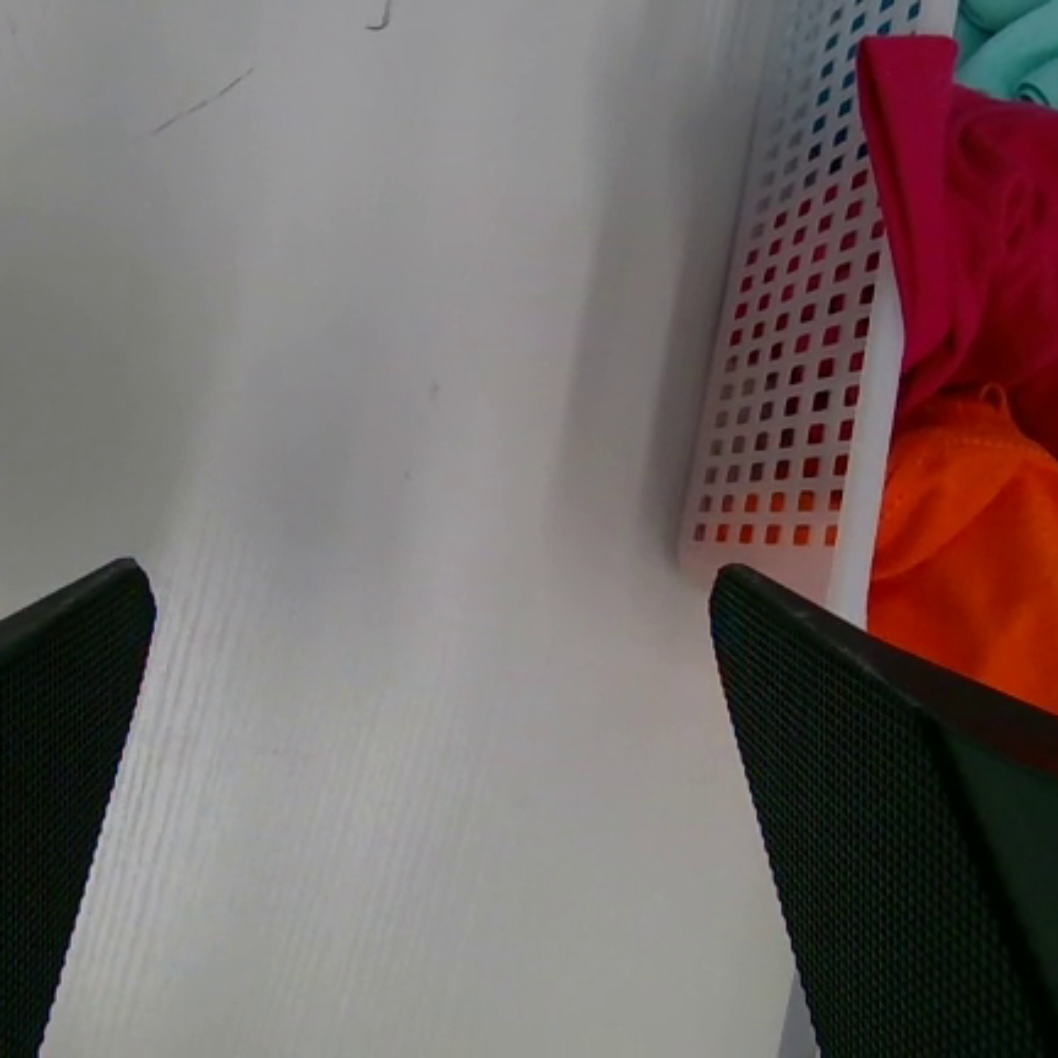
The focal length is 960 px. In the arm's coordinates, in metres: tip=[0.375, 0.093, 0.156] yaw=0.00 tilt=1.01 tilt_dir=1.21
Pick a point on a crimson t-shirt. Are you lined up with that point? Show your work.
Crimson t-shirt: pixel (1051, 253)
Going straight down, the gripper lands at: (191, 548)
Error right in the picture: about 0.214 m
Error up in the picture: about 0.086 m
Picture right, in the arm's axes = (cos(yaw), sin(yaw)) = (cos(0.00), sin(0.00)) = (1.000, 0.000)
Picture up, in the arm's axes = (-sin(yaw), cos(yaw)) = (0.000, 1.000)
Move = error right * picture right + error up * picture up = 0.214 * (1.000, 0.000) + 0.086 * (0.000, 1.000) = (0.214, 0.086) m
Goal = tip + move = (0.375, 0.093) + (0.214, 0.086) = (0.589, 0.179) m
Length of the move = sqrt(0.214^2 + 0.086^2) = 0.231 m
Lined up (within 0.02 m)? 0.231 >= 0.02, so no
